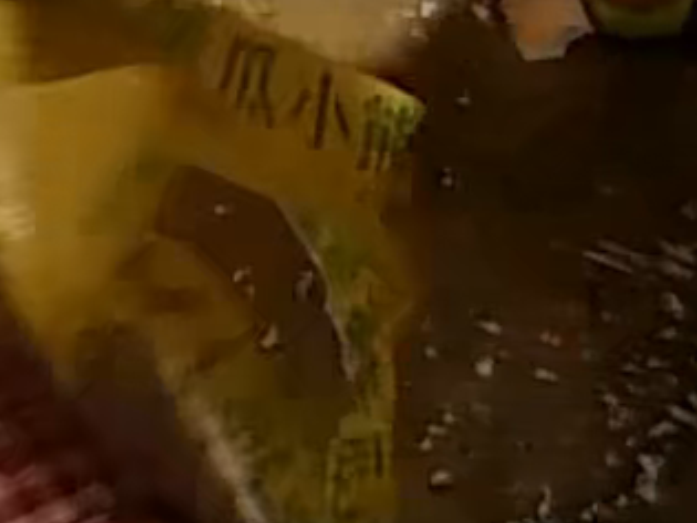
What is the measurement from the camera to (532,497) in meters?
0.776

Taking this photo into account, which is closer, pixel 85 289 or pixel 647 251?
pixel 85 289

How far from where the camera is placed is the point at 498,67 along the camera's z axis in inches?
34.44

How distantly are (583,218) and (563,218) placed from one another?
11 millimetres

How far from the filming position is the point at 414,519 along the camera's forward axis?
2.530 feet

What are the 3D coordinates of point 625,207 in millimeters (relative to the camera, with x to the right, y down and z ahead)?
(155, -30, 836)

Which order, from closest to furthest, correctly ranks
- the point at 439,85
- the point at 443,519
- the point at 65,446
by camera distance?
the point at 65,446 → the point at 443,519 → the point at 439,85

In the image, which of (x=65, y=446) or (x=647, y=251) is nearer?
(x=65, y=446)

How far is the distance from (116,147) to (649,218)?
0.508 meters

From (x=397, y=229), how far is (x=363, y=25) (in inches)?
5.33

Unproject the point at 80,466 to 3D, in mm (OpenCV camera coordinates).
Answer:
(-58, 44, 327)

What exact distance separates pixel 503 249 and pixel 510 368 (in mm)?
66

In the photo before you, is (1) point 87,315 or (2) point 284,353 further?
(2) point 284,353

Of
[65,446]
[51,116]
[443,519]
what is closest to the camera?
[65,446]

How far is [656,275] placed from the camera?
2.673 ft

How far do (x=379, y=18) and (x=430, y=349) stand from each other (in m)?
0.204

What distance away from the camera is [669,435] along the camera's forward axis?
2.573 feet

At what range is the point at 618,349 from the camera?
0.802 m

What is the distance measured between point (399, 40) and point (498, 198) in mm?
114

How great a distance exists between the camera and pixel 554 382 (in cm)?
79.7

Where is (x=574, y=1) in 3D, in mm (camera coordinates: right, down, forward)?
(128, -147, 840)

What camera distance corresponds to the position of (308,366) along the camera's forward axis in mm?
804

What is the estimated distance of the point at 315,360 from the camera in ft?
2.640
